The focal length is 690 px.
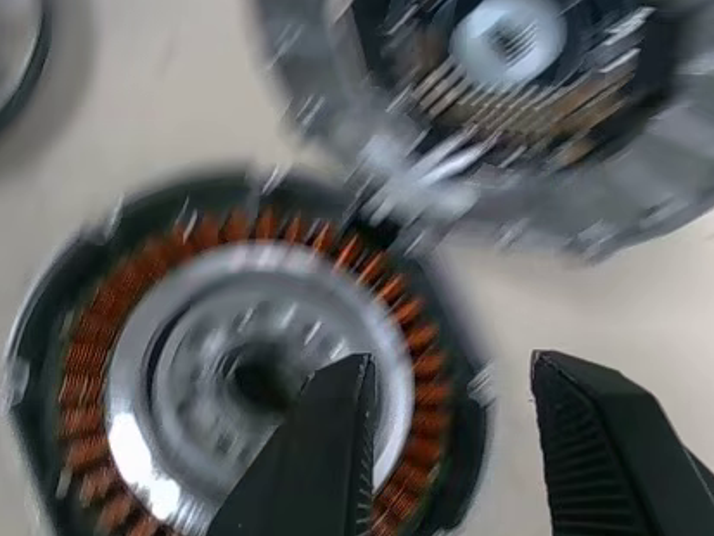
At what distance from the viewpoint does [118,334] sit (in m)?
0.135

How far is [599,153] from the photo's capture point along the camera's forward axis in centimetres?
12.7

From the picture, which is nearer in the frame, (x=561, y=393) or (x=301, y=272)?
(x=561, y=393)

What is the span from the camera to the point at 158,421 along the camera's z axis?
13.0 centimetres

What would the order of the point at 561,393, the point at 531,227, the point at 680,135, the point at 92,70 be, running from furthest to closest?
the point at 92,70 > the point at 531,227 > the point at 680,135 > the point at 561,393

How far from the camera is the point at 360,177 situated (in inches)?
5.84

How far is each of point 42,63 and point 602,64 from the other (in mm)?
122

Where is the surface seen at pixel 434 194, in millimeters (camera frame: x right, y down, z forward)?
(17, -15, 144)

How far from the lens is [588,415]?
0.076 m

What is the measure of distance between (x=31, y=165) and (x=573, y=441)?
0.137 meters

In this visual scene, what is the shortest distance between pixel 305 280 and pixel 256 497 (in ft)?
0.275

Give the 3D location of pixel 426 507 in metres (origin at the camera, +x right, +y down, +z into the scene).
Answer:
(0.014, 0.048, 0.136)

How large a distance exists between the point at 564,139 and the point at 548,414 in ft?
0.190

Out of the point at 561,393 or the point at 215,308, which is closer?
the point at 561,393

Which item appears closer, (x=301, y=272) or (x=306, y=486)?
(x=306, y=486)

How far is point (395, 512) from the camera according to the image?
0.444 feet

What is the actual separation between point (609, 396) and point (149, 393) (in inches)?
3.48

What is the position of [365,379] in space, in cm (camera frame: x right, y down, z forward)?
(0.1, 1.5, 8.9)

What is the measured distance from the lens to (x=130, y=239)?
142 mm

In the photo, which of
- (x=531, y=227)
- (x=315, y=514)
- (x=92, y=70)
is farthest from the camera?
(x=92, y=70)

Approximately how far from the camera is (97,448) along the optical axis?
126 millimetres

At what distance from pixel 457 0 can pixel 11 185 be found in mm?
108

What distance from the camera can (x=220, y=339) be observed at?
139 millimetres
